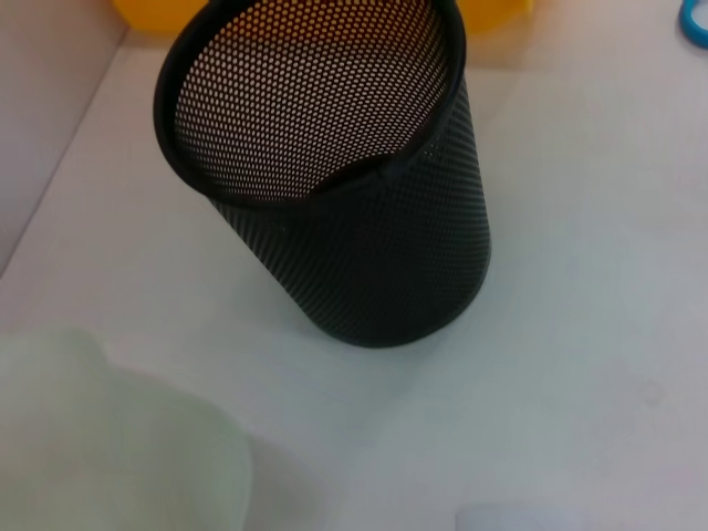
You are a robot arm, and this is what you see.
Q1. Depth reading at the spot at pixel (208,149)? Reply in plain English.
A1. Looks like 203 millimeters.

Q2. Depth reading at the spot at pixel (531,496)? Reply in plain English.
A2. Looks like 208 millimeters.

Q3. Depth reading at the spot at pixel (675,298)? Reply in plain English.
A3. Looks like 223 millimeters.

